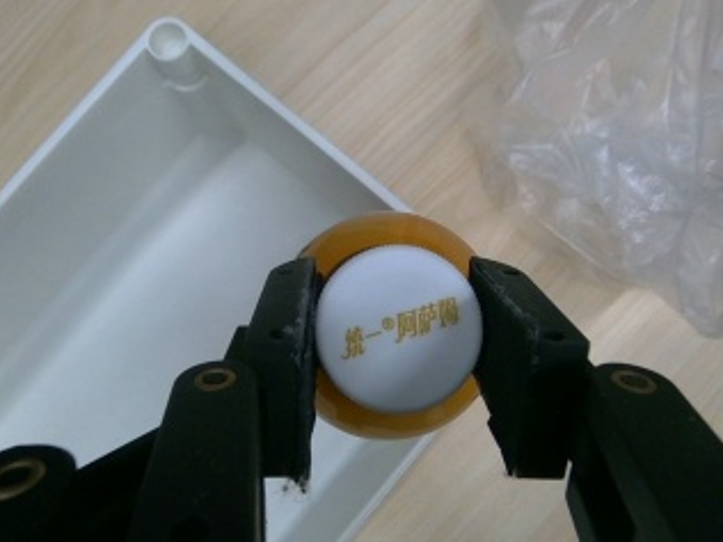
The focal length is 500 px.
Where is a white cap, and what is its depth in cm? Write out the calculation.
Location: (399, 314)
Endpoints: (399, 245), (399, 412)
Size in the image = 412 - 245 = 167 px
Actual size ≈ 3.1 cm
Distance = focal length × actual size / size in the image = 500 × 3.1 / 167 = 9.3 cm
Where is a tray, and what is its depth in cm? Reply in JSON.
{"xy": [92, 287], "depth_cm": 27.9}
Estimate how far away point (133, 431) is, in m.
0.273
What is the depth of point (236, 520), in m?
0.048
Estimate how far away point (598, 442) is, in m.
0.065
